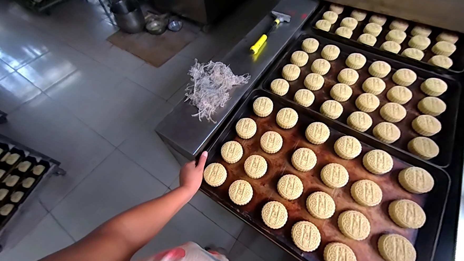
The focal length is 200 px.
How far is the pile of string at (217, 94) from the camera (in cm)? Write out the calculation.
Edge pixels: (224, 63), (200, 121)
Physical span ≈ 22.4 cm
Apparent span = √((224 - 200)² + (121 - 63)²) = 63 px
Depth = focal length × physical span / apparent span = 200 × 22.4 / 63 = 71.1 cm
